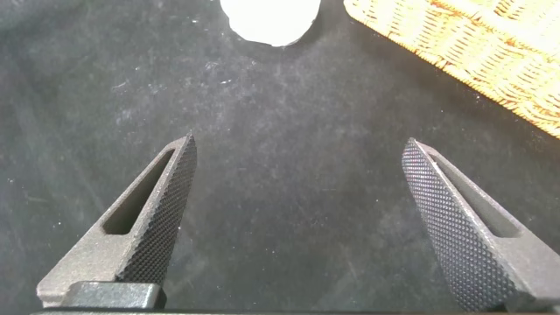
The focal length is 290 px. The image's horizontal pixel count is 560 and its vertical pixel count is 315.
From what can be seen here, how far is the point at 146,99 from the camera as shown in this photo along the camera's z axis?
1.001ft

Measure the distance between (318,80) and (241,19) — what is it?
0.107 m

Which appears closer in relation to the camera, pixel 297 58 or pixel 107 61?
pixel 297 58

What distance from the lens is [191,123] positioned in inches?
11.29

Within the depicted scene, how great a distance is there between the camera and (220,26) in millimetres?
330

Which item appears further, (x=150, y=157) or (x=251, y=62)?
(x=251, y=62)

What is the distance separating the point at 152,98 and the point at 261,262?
0.206 metres

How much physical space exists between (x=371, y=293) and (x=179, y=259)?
0.519ft

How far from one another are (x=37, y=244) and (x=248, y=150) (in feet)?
0.718

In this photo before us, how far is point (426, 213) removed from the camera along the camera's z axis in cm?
10.7

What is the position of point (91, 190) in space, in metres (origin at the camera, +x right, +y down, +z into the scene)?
(-0.183, 0.029, 0.276)

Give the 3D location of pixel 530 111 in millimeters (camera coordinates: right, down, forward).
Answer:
(208, -40, 231)

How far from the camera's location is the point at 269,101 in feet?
0.928

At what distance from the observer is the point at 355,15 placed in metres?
0.300

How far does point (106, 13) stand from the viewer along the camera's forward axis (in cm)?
36.7

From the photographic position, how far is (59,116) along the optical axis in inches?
12.28

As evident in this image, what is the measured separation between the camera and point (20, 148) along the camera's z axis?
1.000 ft

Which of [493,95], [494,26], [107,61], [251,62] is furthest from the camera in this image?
[107,61]

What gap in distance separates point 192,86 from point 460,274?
0.939 ft

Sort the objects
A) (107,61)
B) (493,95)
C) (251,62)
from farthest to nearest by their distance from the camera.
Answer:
(107,61), (251,62), (493,95)

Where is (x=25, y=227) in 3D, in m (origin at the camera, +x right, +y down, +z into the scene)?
(-0.245, 0.065, 0.273)

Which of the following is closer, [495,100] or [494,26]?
[494,26]

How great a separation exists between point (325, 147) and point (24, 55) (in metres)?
0.392
